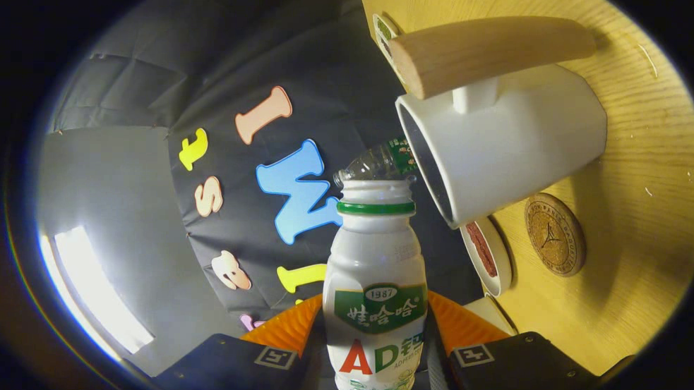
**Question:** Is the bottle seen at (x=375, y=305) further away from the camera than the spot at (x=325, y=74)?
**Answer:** no

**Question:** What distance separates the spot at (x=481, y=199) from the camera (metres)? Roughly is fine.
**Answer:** Roughly 0.09 m.

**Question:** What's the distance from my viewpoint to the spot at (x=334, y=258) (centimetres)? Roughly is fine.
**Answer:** That's 11 cm.

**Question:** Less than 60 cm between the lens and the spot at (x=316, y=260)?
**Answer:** no

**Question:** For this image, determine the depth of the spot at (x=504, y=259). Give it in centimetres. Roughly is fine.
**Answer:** Maybe 28 cm.

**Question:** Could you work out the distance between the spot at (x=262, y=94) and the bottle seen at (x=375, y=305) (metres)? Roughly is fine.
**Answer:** I'd say 0.98 m.

